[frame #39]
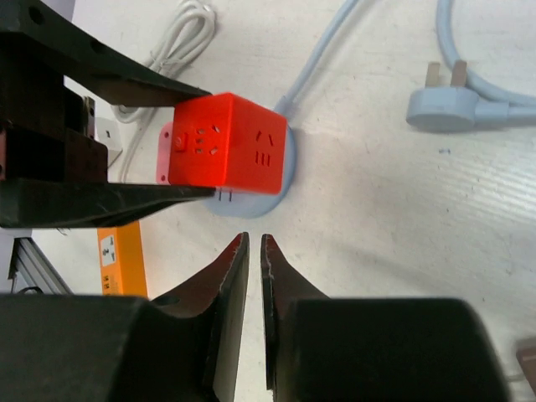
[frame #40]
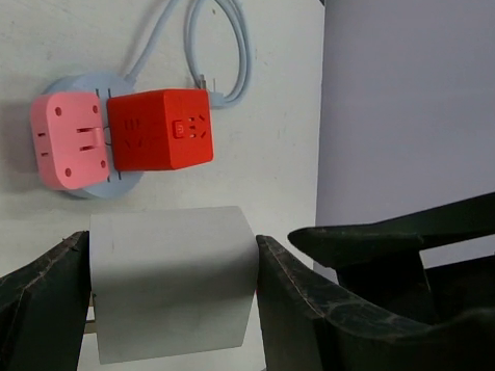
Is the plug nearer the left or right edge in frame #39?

right

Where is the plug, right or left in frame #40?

left

